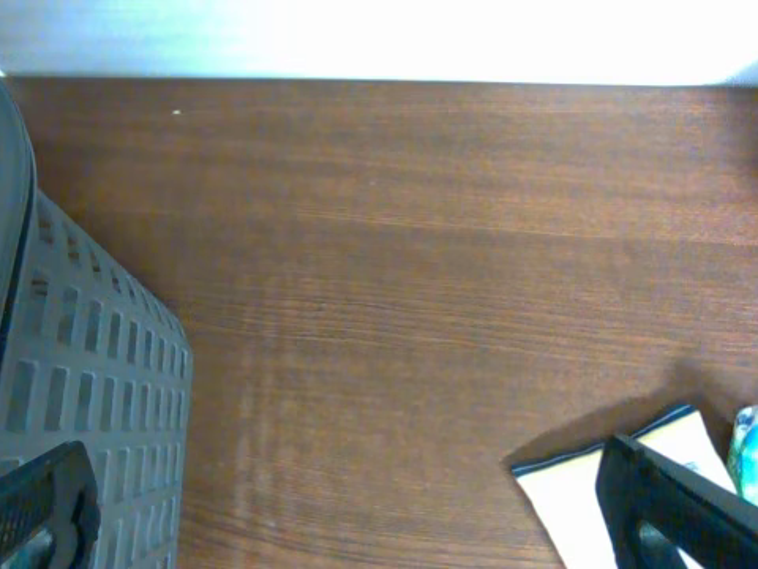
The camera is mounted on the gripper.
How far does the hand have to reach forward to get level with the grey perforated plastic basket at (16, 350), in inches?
3.5
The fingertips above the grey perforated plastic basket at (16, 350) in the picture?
no
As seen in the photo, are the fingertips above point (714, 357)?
no
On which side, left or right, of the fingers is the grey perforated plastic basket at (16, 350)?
left
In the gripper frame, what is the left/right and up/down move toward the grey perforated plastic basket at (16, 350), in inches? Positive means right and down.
(-4.9, 1.3)
